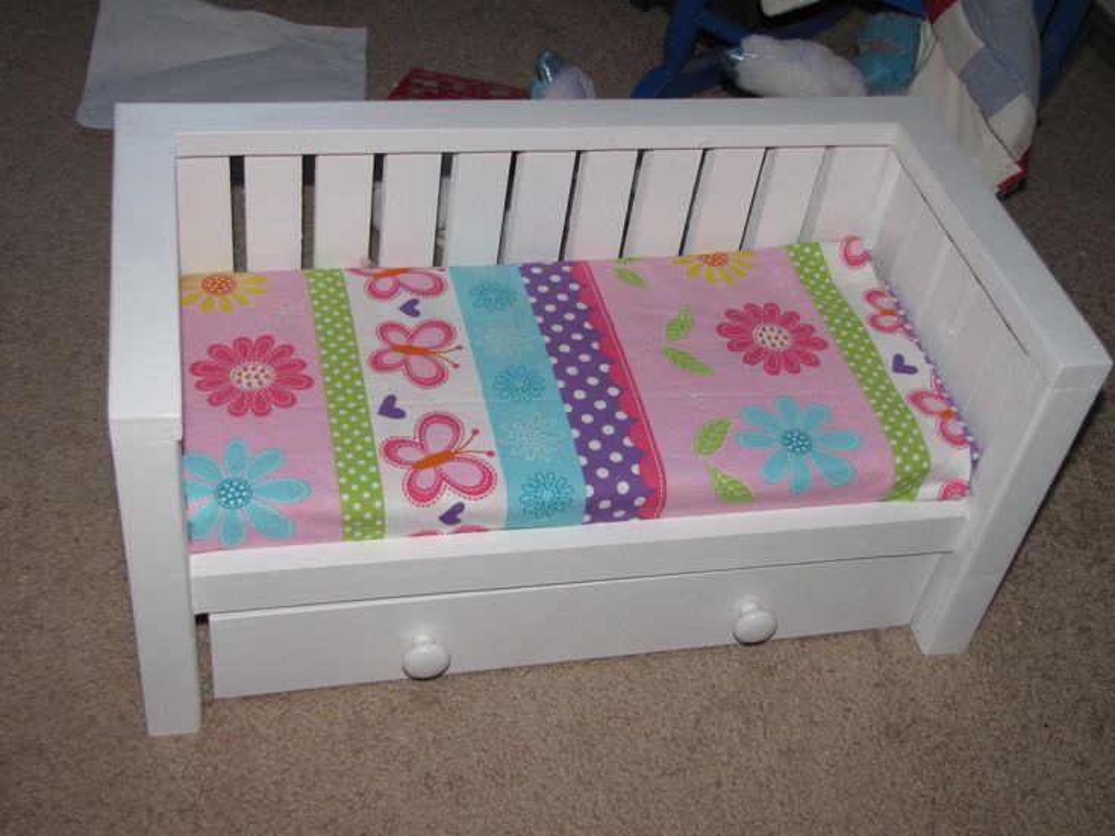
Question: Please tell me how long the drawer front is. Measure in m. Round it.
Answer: 0.5

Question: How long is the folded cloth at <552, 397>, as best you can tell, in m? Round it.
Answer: 0.5

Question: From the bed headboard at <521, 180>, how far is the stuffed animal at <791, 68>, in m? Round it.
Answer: 0.3

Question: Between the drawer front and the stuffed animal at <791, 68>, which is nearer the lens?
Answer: drawer front

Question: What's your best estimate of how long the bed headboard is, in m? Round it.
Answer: 0.5

